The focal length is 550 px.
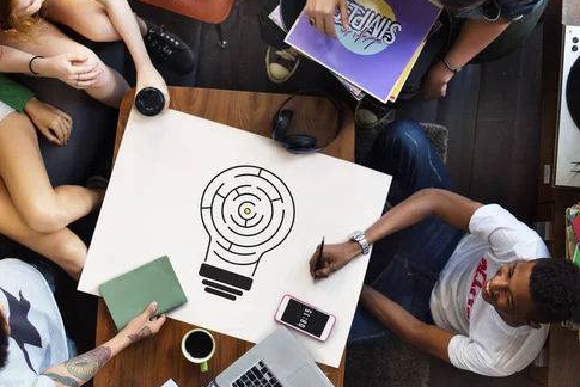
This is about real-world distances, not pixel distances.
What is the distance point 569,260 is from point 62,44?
1457mm

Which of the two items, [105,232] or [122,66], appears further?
[122,66]

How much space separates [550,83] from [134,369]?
154cm

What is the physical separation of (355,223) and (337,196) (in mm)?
85

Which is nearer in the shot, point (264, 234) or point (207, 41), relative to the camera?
point (264, 234)

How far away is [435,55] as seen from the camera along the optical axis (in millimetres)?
1527

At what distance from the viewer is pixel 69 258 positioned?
1601mm

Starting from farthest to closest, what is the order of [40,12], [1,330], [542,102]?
[542,102]
[40,12]
[1,330]

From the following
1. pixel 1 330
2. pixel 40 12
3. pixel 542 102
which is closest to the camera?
pixel 1 330

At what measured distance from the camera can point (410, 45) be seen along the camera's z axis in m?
1.35

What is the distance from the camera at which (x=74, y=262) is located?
5.25 ft

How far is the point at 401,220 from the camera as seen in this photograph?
149 centimetres

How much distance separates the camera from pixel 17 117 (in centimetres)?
159

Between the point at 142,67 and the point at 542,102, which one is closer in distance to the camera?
the point at 142,67

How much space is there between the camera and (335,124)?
143cm

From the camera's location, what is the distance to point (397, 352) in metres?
2.00

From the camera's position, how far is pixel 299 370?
136 centimetres

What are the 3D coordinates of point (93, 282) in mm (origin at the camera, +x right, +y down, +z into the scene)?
(-505, 229, 1408)

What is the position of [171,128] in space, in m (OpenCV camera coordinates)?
(-0.31, -0.17, 1.45)

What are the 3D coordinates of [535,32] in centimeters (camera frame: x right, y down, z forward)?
(91, -60, 208)

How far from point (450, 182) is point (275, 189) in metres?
0.58

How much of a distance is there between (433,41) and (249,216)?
2.21 ft

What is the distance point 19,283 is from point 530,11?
4.99 feet
